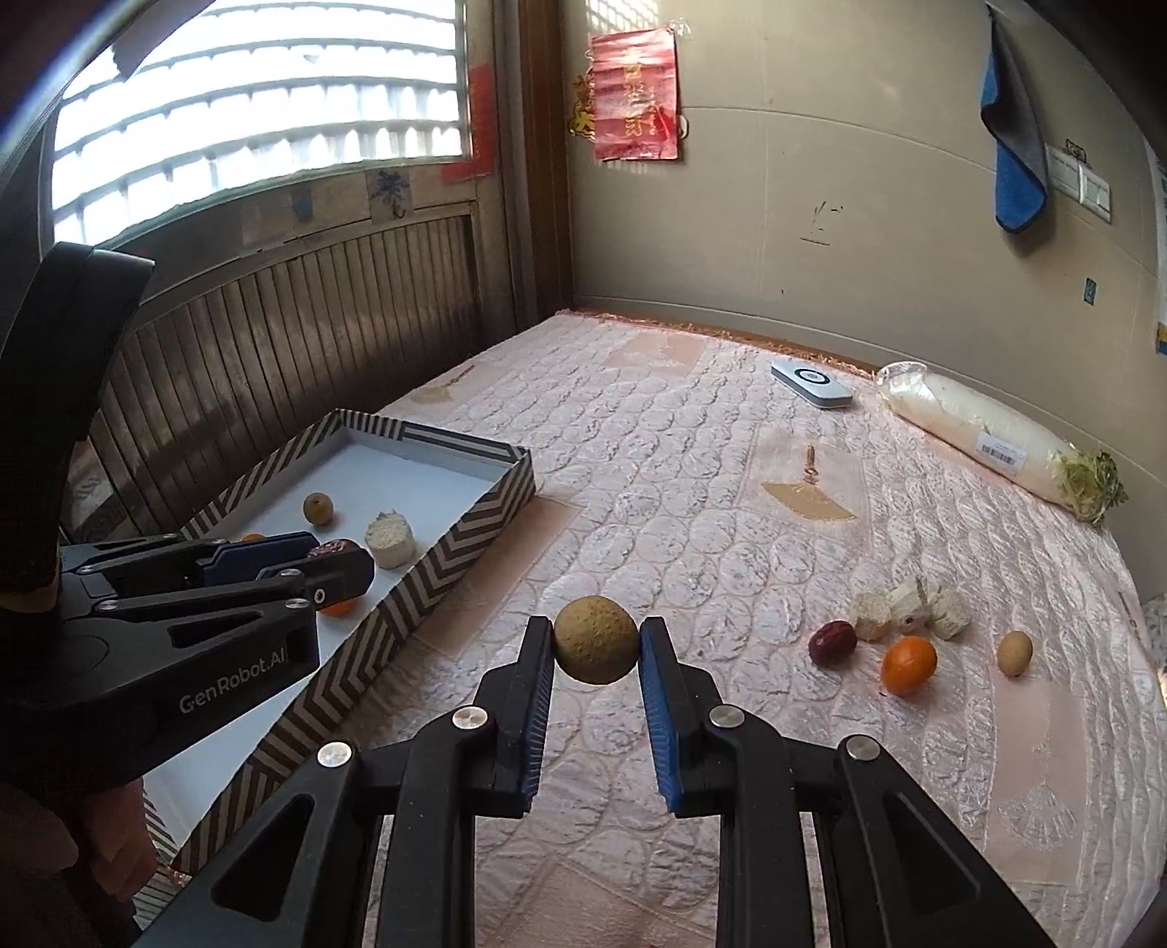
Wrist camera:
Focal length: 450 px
**How wide do my fingers need to spread to hold the tan round fruit located at (597, 639) in m?**
0.022

**Okay, the tan round fruit located at (597, 639) versus the tray: which one's closer to the camera?**
tan round fruit

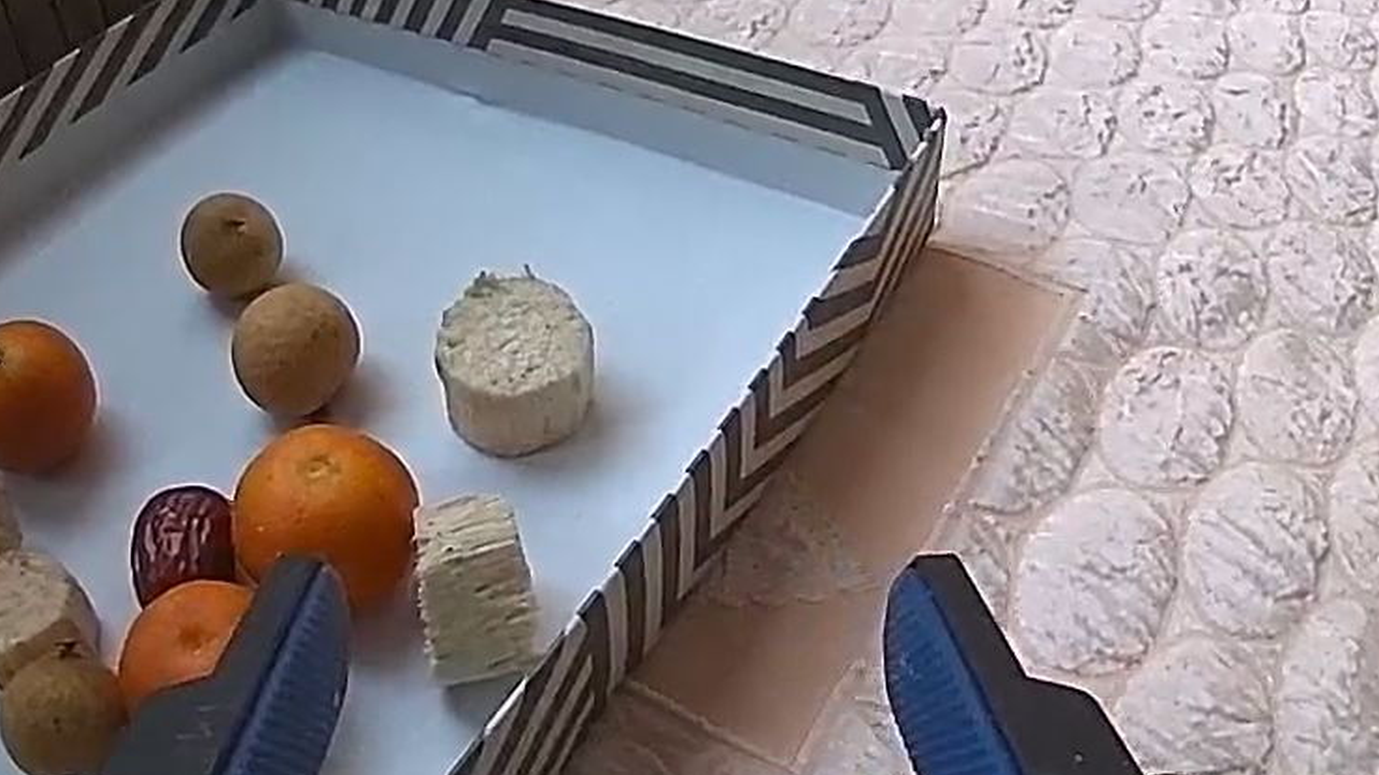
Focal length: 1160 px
**How wide do my fingers need to spread to hold the round brown fruit located at (292, 342) in m?**
0.025

